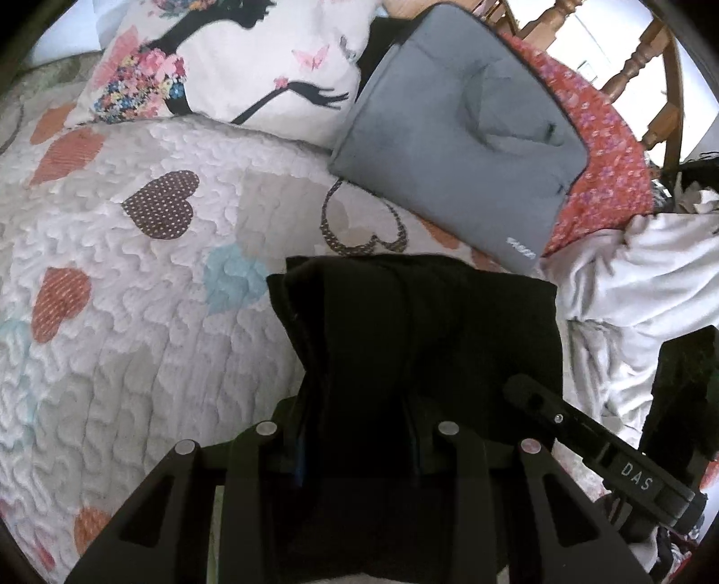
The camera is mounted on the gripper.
heart-patterned quilt visible - 1.
